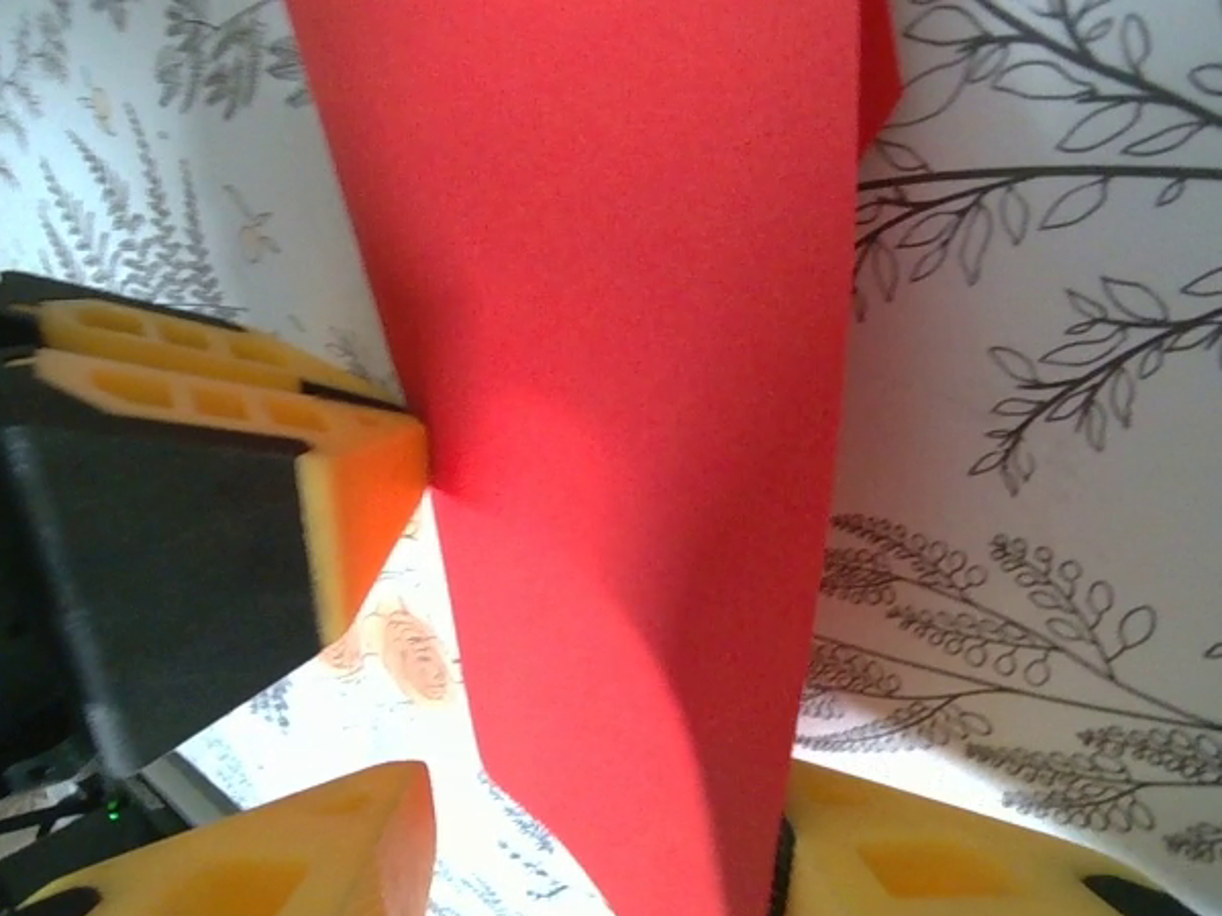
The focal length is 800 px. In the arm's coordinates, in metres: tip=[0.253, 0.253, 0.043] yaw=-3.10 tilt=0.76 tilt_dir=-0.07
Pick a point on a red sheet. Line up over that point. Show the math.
Red sheet: pixel (598, 192)
Spot straight below the gripper: (738, 672)
Gap right in the image ≈ -0.021 m
Gap up in the image ≈ 0.066 m
Image right, in the arm's axes = (cos(yaw), sin(yaw)) = (cos(-3.10), sin(-3.10)) = (-0.999, -0.042)
Image up, in the arm's axes = (-sin(yaw), cos(yaw)) = (0.042, -0.999)
Move = gap right × image right + gap up × image up = -0.021 × (-0.999, -0.042) + 0.066 × (0.042, -0.999) = (0.024, -0.065) m
Target = tip + move = (0.253, 0.253) + (0.024, -0.065) = (0.277, 0.188) m
Distance to move = √(0.024² + (-0.065)²) = 0.069 m
Lined up already (within 0.02 m)? 0.069 ≥ 0.02, so no
